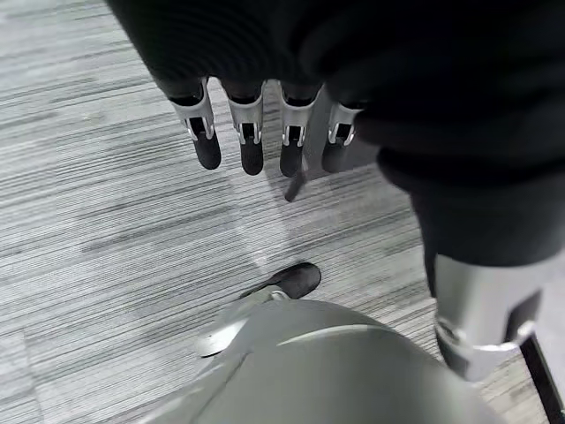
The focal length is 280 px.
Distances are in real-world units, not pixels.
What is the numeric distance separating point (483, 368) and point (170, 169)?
62.7cm

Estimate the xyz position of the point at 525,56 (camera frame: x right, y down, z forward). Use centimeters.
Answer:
(3.6, -2.6, 4.1)

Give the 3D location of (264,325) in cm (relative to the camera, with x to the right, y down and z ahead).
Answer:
(-1.6, 6.3, 17.9)

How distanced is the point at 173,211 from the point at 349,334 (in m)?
0.534

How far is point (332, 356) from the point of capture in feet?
0.423

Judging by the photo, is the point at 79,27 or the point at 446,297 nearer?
the point at 446,297

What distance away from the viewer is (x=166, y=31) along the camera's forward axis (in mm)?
61

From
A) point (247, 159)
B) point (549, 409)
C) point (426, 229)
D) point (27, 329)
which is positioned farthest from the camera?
point (549, 409)

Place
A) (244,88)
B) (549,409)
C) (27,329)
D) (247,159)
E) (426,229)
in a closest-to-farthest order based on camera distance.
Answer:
(426,229)
(244,88)
(247,159)
(27,329)
(549,409)

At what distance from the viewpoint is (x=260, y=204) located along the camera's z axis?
2.071 ft

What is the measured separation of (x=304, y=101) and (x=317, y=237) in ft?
1.730

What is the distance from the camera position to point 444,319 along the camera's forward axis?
0.109 m

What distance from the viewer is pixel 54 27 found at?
637 mm

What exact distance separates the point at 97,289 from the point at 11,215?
22.7 cm

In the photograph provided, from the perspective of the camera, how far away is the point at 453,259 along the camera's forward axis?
0.286ft

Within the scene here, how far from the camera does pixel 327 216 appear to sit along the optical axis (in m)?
0.663

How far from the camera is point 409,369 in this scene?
12.0cm

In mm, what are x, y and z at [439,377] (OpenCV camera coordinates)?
(64, 64, 118)

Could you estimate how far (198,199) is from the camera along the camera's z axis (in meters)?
0.604

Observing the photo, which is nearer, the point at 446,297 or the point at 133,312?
the point at 446,297

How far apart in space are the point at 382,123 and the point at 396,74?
0.51 inches

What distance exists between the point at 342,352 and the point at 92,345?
58.3cm
